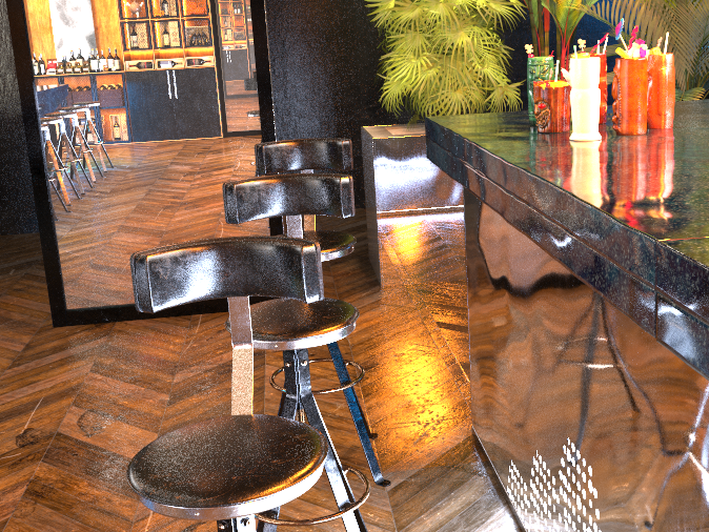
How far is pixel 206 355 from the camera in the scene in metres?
4.49

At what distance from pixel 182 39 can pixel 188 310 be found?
1.44 m

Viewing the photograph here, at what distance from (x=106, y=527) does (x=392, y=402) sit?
1244mm

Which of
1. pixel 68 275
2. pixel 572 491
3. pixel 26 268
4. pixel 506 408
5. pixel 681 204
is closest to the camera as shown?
pixel 681 204

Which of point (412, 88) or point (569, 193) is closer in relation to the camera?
point (569, 193)

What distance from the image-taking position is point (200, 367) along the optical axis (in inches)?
171

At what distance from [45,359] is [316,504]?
2126 mm

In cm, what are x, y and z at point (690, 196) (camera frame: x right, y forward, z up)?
(57, 154, 12)

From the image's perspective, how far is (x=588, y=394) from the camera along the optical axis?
6.50 feet

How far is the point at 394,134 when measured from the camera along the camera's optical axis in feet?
18.3

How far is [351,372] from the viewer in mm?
4129

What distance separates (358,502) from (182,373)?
2.12 metres

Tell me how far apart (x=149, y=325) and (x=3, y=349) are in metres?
0.71

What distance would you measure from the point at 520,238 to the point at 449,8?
277 cm

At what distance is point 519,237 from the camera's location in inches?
97.3

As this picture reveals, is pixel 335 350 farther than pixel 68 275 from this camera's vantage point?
No

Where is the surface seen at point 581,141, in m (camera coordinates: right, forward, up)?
(0.57, 2.31, 0.31)

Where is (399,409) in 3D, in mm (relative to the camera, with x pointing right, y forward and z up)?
(178, 3695, -567)

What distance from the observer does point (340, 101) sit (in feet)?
25.2

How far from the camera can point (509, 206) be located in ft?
6.78

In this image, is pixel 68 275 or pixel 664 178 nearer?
pixel 664 178

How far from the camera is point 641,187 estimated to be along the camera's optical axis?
1.64 meters

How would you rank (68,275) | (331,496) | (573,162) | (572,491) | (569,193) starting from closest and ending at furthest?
(569,193), (573,162), (572,491), (331,496), (68,275)
